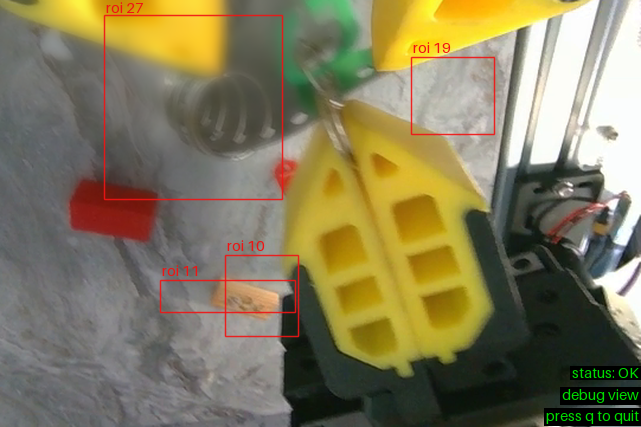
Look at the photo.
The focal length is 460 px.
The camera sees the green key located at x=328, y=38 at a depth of 11 cm.
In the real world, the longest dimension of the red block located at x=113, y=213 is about 6 cm.
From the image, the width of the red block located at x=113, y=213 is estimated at 4 cm.
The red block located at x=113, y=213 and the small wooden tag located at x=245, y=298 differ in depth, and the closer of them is the red block.
